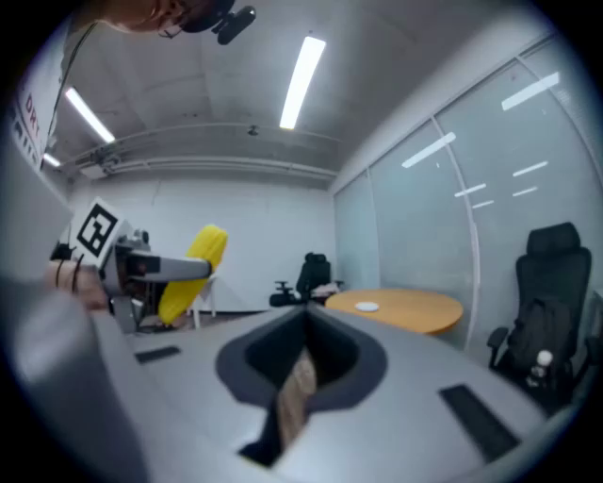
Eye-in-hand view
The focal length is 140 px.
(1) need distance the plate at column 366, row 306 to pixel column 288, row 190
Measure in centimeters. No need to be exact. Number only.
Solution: 261
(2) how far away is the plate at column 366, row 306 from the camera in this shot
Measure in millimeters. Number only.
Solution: 862
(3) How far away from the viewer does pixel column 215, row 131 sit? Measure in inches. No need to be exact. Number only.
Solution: 81
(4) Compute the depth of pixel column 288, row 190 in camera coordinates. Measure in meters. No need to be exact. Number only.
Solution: 2.88
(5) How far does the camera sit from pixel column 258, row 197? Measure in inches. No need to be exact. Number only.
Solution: 106
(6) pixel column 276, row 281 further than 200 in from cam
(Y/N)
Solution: N
